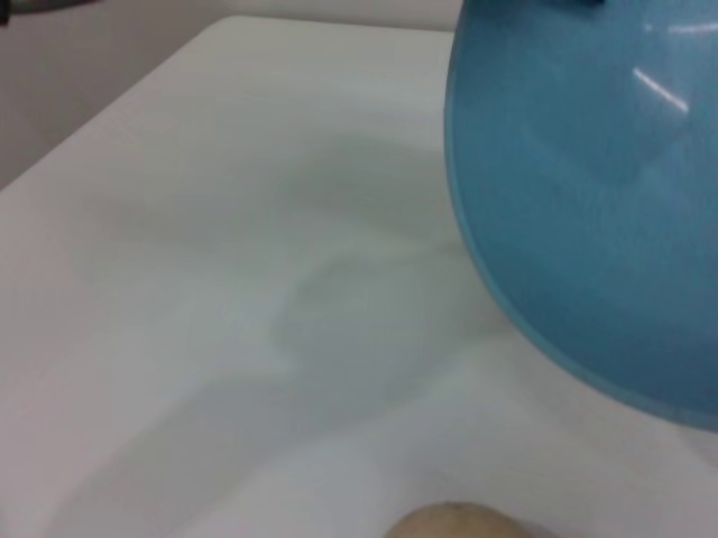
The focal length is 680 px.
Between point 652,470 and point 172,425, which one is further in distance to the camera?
point 172,425

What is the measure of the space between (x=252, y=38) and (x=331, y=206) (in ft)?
0.921

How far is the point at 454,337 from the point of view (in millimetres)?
289

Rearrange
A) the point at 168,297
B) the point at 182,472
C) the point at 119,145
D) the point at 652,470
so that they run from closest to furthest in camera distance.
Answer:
the point at 652,470, the point at 182,472, the point at 168,297, the point at 119,145

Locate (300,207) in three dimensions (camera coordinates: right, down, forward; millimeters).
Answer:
(-39, -37, 396)

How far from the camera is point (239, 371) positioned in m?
0.323

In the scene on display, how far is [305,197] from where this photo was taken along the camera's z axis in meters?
0.401

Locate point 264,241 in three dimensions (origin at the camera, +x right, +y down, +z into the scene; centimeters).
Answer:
(-5.8, -1.7, 38.6)

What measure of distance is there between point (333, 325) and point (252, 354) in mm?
42

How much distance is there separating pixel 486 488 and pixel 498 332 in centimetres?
6.8

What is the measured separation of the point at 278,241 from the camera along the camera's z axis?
381mm

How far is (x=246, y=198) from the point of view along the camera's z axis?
1.389 ft

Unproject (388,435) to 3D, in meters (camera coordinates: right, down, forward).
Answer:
(0.009, 0.065, 0.268)

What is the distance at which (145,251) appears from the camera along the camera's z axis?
425 millimetres

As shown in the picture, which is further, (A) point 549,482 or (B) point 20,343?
(B) point 20,343

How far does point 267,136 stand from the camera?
467 millimetres

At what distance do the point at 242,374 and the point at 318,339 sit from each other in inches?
1.56

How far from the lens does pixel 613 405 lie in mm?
243

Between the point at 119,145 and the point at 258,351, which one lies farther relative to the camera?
the point at 119,145

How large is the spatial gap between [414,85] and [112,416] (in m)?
0.268

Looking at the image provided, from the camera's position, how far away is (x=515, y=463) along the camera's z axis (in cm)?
24.2

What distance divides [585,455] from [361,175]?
214 mm

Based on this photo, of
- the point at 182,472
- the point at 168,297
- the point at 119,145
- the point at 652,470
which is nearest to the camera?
the point at 652,470
